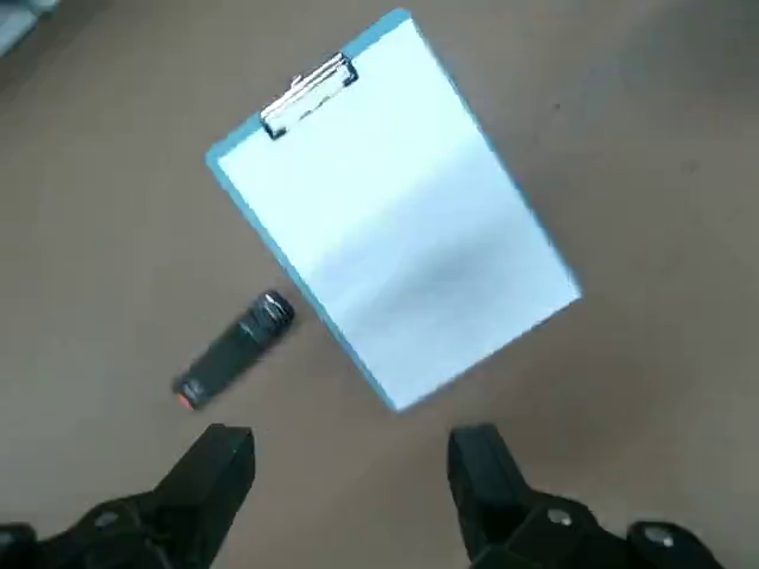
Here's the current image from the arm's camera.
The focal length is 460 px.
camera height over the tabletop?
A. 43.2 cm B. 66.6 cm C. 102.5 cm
A
